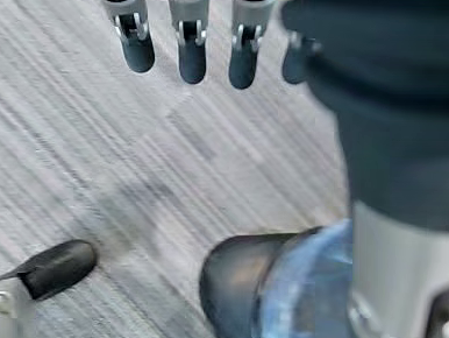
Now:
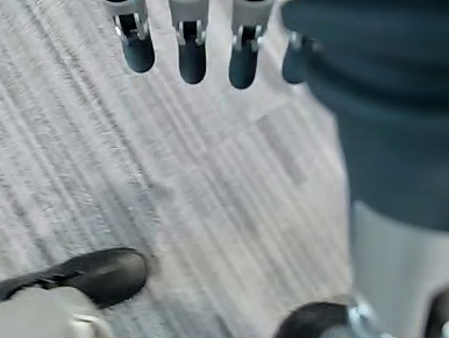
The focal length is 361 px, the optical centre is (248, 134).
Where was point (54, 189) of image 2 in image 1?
[1, 207]
